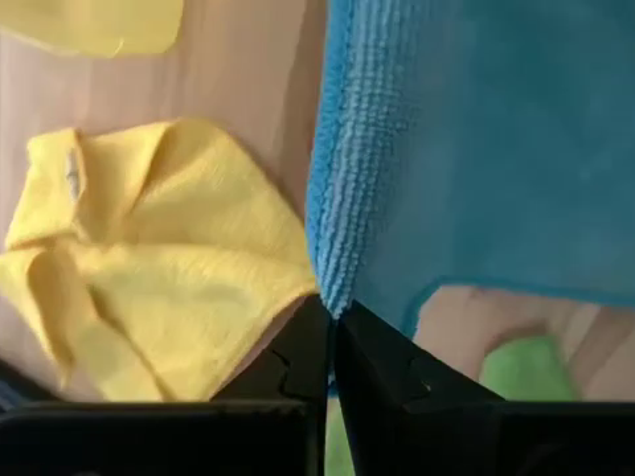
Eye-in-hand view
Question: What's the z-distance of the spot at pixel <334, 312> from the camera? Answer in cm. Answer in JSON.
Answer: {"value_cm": 9.4}

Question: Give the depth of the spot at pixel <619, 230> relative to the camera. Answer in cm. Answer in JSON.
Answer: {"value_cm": 18.8}

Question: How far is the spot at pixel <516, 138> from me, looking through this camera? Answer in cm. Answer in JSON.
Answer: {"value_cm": 19.0}

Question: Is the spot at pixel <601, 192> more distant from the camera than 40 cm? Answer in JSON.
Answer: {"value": false}

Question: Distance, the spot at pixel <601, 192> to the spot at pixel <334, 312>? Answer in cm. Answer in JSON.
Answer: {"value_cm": 15.3}

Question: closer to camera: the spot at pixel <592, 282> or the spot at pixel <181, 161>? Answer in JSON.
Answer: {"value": "spot at pixel <592, 282>"}

